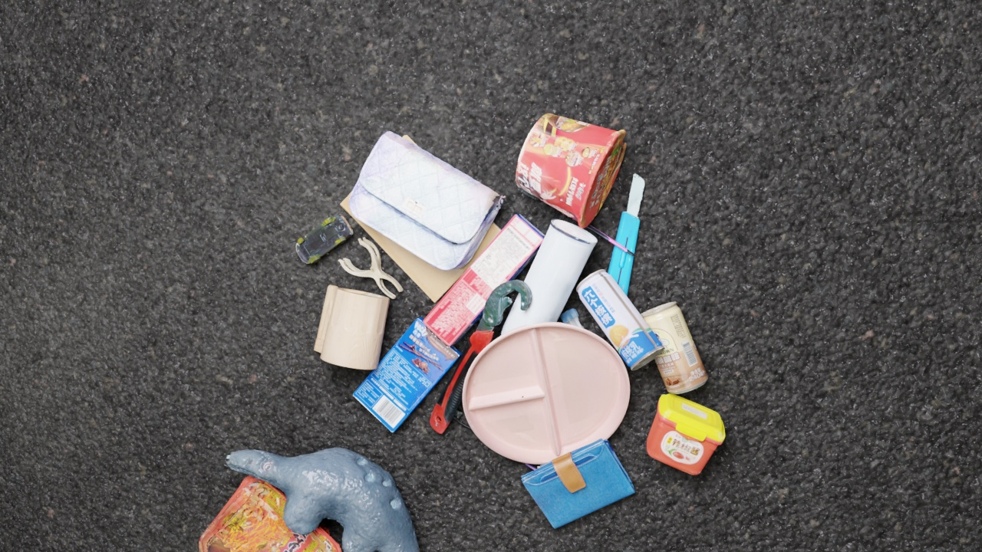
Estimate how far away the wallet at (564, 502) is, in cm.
99.2
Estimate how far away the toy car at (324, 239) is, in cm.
105.1
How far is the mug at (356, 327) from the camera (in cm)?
102.9
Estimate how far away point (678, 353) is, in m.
0.93
